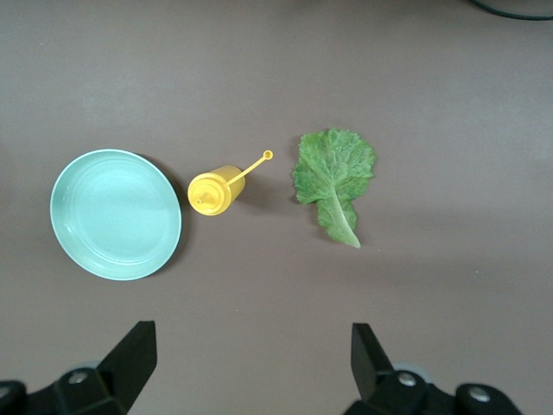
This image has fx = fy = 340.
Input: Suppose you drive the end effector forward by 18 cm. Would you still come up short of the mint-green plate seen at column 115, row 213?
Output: yep
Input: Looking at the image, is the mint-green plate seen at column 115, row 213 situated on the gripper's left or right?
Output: left
